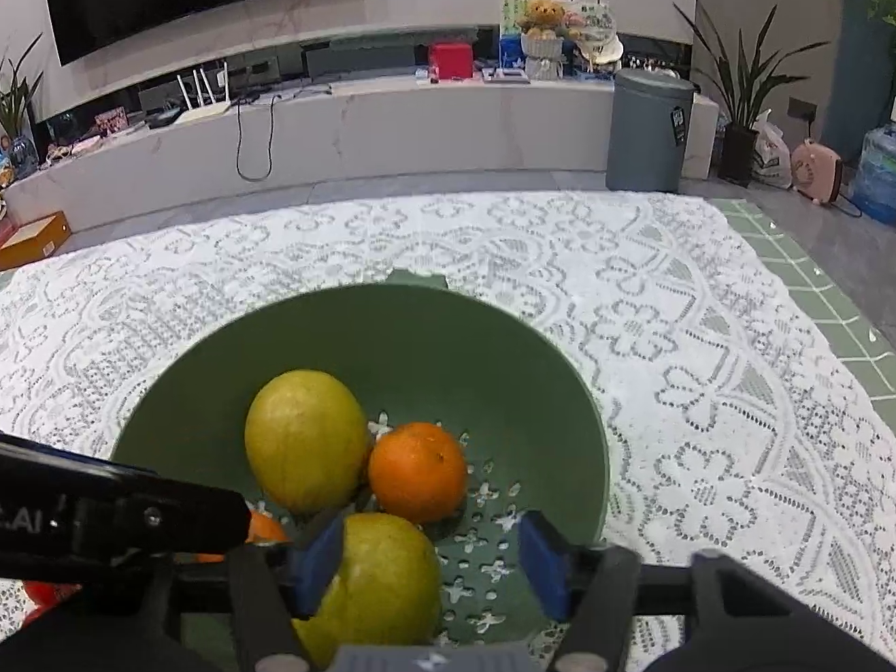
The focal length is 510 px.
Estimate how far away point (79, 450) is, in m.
0.29
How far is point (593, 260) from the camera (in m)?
0.41
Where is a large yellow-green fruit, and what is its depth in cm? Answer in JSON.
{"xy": [306, 434], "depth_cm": 21.8}
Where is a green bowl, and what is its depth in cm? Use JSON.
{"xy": [420, 351], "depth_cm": 25.3}
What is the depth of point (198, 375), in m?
0.22
